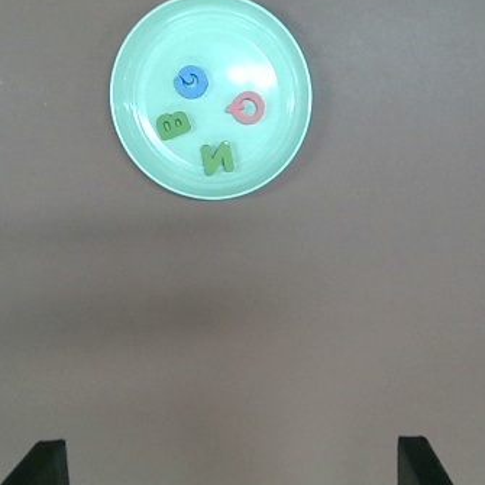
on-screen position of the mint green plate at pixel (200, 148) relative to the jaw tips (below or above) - above
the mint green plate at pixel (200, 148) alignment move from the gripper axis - left by 56 mm / up by 109 mm
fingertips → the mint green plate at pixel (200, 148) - 447 mm
